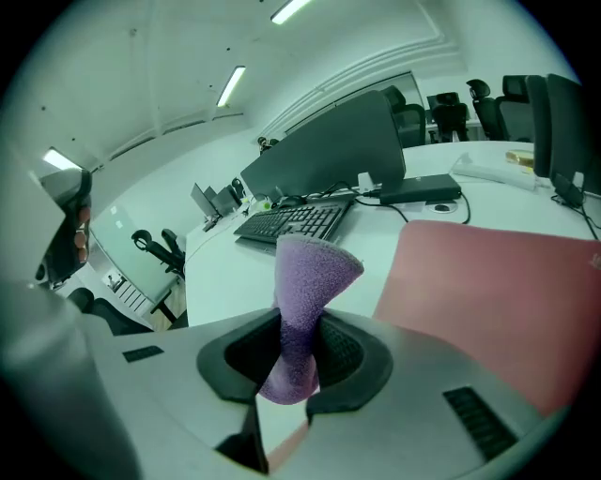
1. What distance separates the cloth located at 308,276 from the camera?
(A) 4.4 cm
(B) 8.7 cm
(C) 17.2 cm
(B)
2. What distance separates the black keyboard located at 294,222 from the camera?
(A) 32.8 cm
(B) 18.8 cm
(A)
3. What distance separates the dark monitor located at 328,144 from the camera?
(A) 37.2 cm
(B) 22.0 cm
(A)
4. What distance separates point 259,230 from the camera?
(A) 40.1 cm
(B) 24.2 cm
(A)
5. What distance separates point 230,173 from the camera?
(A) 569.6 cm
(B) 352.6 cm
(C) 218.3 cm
(B)
